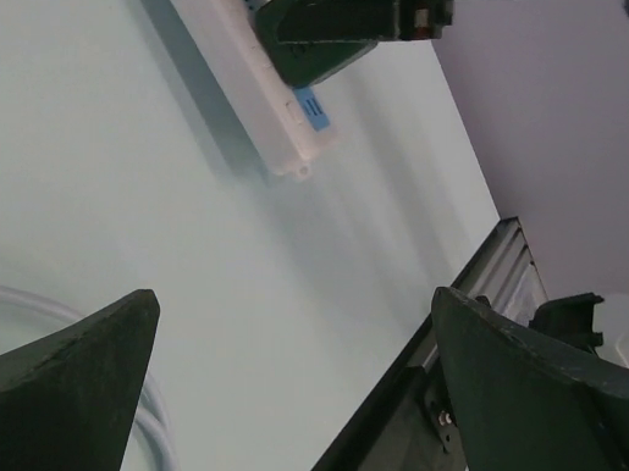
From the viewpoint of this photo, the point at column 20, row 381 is 7.7 cm away.
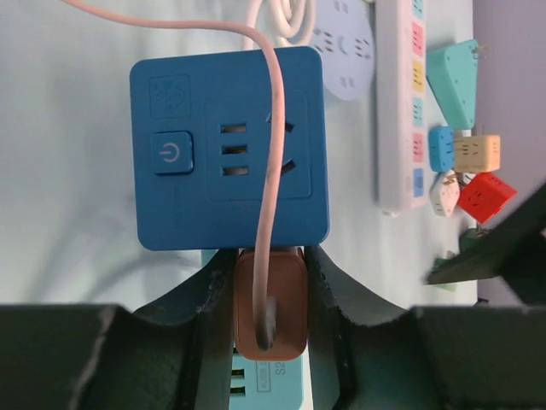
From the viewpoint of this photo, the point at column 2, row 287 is 17.0 cm away.
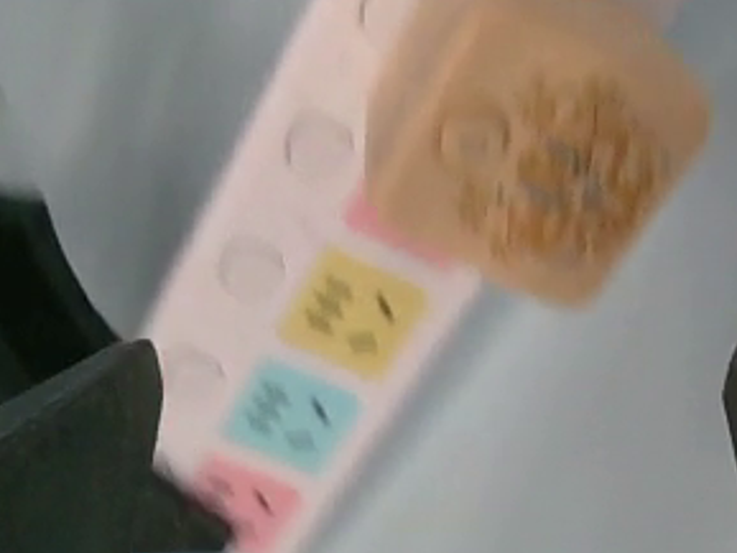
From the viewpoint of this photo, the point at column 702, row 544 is 29.1 cm away.
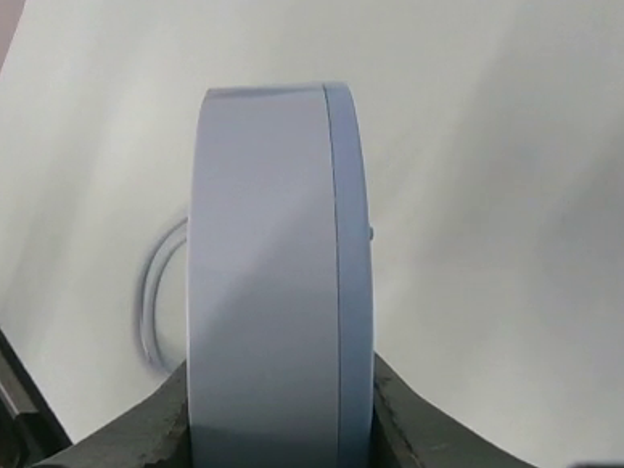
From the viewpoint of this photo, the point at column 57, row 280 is 56.7 cm away.
